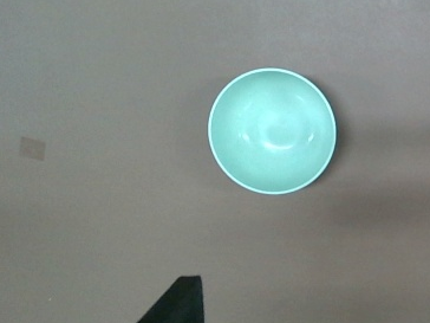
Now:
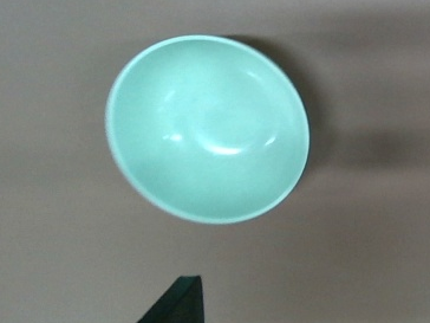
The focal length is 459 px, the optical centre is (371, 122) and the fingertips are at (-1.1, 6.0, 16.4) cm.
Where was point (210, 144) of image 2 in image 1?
[269, 142]
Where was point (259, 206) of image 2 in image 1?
[300, 182]
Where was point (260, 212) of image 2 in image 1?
[301, 186]
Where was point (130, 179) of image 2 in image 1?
[218, 163]
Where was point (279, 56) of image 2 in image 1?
[318, 85]
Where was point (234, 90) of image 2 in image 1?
[287, 108]
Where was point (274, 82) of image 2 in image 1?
[314, 101]
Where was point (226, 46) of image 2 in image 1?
[286, 76]
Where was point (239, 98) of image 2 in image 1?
[289, 113]
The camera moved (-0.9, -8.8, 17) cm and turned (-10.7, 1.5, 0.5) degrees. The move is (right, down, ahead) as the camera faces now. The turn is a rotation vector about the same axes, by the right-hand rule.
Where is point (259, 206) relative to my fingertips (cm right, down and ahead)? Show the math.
Match in image 1: (300, 182)
Lens distortion: small
With the camera's turn undone = (300, 182) rotated by (10.7, -1.5, -0.5) degrees = (288, 97)
Shift in y = 97 − 206 = -109 px
Pixels from centre = 97 − 122 = -25 px
Depth = (focal length × move down − pixels from centre × move ahead) / shift = (459 × (-8.8) − (-25) × 17) / (-109) = (-4039.2 − (-425)) / (-109) = -3614.2 / (-109) = 33.2 cm
Right of the camera = (x − centre x) × depth / focal length = (259 − 371) × 33.2 / 459 = -8.1 cm
Down from the camera = (y − centre y) × depth / focal length = (206 − 122) × 33.2 / 459 = 6.1 cm
From the fingertips = (right, down, depth) − fingertips = (-8.1, 6.1, 33.2) − (-1.1, 6.0, 16.4) = (-7.0, 0.1, 16.8) cm
Between the fingers? no
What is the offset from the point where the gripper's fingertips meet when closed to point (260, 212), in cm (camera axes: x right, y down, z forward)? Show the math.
Match in image 1: (301, 186)
Lens distortion: small
With the camera's turn undone = (301, 186) rotated by (10.7, -1.5, -0.5) degrees = (289, 101)
Shift in y = 101 − 212 = -111 px
Pixels from centre = 101 − 122 = -21 px
Depth = (focal length × move down − pixels from centre × move ahead) / shift = (459 × (-8.8) − (-21) × 17) / (-111) = (-4039.2 − (-357)) / (-111) = -3682.2 / (-111) = 33.2 cm
Right of the camera = (x − centre x) × depth / focal length = (260 − 371) × 33.2 / 459 = -8.0 cm
Down from the camera = (y − centre y) × depth / focal length = (212 − 122) × 33.2 / 459 = 6.5 cm
From the fingertips = (right, down, depth) − fingertips = (-8.0, 6.5, 33.2) − (-1.1, 6.0, 16.4) = (-6.9, 0.5, 16.8) cm
Between the fingers? no
